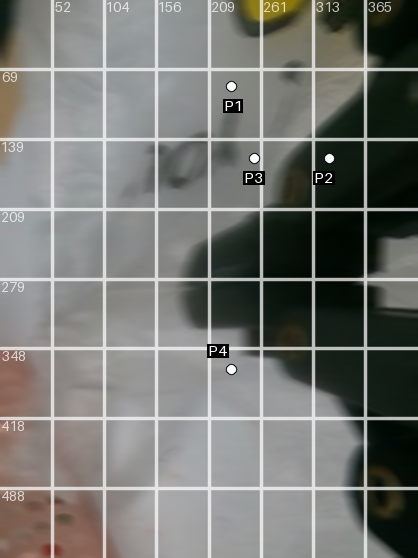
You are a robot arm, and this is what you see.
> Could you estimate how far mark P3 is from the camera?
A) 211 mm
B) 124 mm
A) 211 mm
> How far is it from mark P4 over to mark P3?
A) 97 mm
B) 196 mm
A) 97 mm
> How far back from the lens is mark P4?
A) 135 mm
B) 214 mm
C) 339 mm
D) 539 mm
B) 214 mm
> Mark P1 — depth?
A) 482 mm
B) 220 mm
B) 220 mm
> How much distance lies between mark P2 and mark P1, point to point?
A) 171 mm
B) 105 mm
A) 171 mm
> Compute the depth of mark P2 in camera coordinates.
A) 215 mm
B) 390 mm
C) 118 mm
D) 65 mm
D) 65 mm
